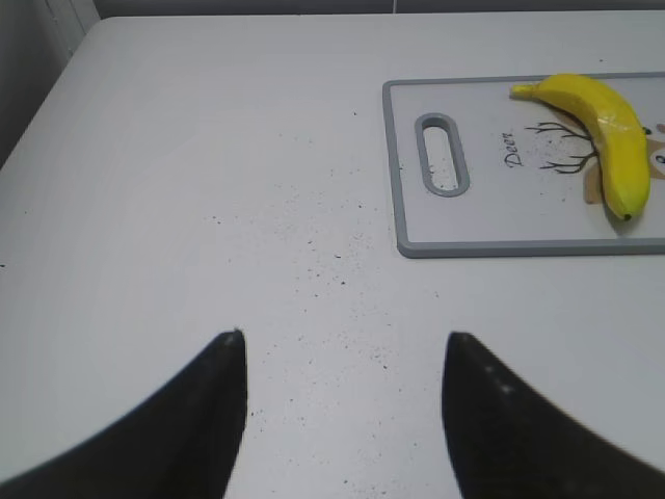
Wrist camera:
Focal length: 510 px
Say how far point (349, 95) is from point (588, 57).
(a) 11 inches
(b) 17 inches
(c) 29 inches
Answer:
a
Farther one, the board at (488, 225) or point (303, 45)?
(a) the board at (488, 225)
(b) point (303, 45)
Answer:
b
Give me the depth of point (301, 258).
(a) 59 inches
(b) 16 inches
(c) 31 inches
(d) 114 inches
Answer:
b
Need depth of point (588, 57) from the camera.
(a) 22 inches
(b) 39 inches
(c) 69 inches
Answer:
a
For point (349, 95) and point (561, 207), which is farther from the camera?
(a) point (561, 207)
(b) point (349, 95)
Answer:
b
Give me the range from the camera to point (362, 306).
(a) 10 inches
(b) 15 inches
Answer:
b
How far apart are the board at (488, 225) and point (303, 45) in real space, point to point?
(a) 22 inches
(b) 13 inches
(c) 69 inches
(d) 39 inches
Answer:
b
